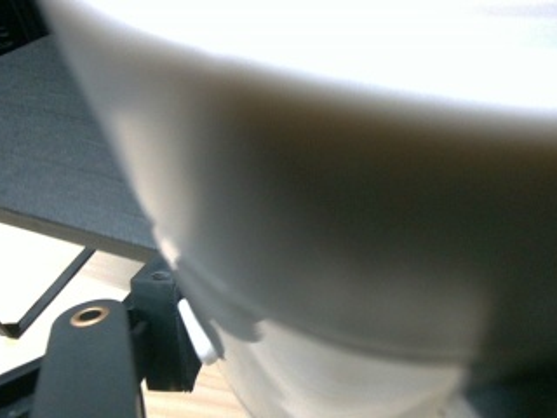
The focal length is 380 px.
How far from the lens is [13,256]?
16.93 inches

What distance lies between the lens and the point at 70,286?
1.317 ft

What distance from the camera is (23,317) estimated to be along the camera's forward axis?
1.233ft

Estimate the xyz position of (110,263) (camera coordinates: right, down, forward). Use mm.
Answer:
(-179, 59, 423)

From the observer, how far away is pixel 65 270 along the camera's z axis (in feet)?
1.362

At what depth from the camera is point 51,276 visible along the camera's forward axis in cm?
41.1

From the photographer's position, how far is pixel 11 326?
14.28 inches

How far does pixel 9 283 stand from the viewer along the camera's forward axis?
40.6 cm

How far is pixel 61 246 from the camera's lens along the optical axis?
0.438 meters

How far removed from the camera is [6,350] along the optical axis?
13.96 inches
